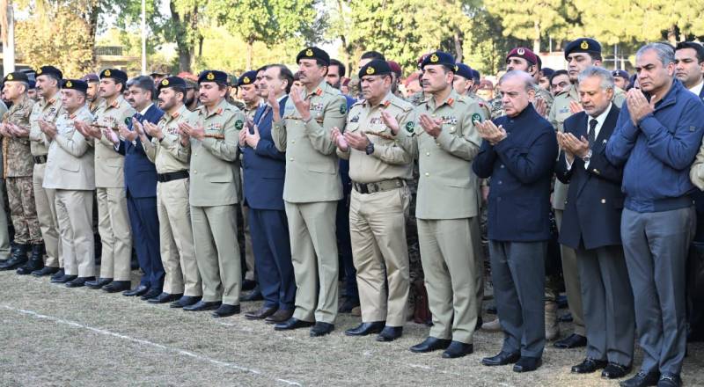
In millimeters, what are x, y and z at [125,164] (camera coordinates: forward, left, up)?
(9383, 2036, 265)

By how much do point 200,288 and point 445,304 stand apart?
8.89ft

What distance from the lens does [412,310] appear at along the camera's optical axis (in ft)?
26.9

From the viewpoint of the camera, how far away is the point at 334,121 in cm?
787

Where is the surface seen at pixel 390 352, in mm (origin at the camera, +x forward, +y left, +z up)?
(7125, -261, -1084)

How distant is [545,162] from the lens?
250 inches

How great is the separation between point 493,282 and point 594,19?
120ft

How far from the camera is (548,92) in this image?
8.44 meters

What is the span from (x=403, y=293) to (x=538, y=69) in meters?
2.33

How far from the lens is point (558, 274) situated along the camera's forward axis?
7504 millimetres

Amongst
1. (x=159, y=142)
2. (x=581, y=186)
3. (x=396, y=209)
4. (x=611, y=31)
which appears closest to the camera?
(x=581, y=186)

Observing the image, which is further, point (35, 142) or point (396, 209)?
point (35, 142)

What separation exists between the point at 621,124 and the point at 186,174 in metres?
4.11

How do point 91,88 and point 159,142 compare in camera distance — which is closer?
point 159,142

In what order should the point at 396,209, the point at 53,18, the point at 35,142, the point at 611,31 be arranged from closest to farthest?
the point at 396,209 → the point at 35,142 → the point at 53,18 → the point at 611,31

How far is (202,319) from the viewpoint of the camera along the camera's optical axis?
8383 millimetres

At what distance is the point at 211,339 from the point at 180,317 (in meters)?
0.90

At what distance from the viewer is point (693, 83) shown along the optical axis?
695cm

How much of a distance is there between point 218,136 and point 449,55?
2279mm

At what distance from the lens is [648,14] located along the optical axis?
39.1 meters

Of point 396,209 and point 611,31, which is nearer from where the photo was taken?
point 396,209

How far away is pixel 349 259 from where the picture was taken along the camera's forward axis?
8750 mm

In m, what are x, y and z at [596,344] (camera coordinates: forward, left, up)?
(6.44, -1.51, -0.93)
